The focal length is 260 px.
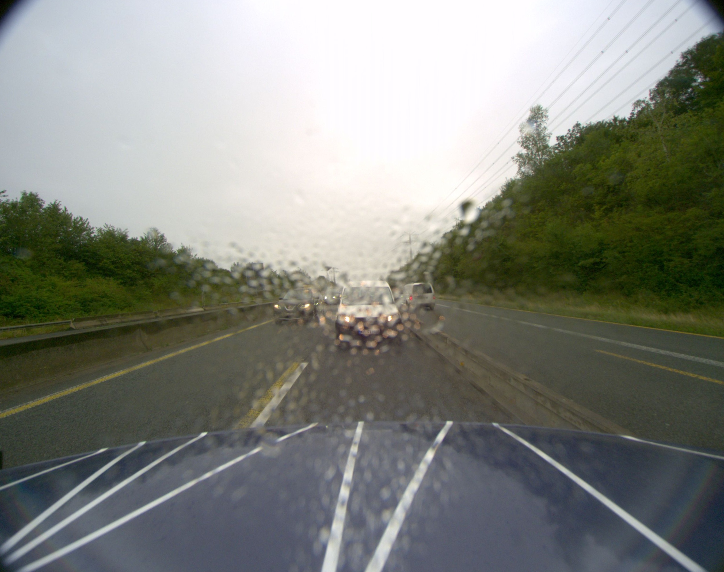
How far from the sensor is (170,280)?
142ft

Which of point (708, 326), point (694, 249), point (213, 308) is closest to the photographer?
point (708, 326)

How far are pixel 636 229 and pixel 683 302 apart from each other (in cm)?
495

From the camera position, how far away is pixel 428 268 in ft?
173

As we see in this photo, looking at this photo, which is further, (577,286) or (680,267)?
(577,286)

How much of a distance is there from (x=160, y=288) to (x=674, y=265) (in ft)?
173

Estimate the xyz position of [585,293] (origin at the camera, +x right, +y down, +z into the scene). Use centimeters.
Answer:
(1297, 48, 1520)

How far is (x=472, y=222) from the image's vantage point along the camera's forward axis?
4419 cm

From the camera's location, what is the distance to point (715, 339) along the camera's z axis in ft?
22.1

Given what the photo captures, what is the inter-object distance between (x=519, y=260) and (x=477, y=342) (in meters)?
17.1

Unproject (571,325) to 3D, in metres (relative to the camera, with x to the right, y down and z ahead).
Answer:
(7.79, 1.48, 9.72)

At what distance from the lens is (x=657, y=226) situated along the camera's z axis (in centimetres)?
1137

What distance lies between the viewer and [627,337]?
24.5 ft

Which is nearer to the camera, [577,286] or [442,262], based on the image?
[577,286]

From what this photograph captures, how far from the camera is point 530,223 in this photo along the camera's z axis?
25.3m

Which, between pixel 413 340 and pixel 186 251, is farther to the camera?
pixel 186 251

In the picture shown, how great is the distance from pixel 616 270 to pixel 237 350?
17995 mm

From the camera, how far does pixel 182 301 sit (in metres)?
41.2

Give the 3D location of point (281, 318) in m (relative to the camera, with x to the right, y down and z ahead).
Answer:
(-3.53, 1.45, 11.43)

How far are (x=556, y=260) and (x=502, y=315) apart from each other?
24.4 ft

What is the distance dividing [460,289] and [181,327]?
3104cm

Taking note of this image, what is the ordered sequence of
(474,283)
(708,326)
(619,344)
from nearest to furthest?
1. (619,344)
2. (708,326)
3. (474,283)

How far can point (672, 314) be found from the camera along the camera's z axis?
959cm
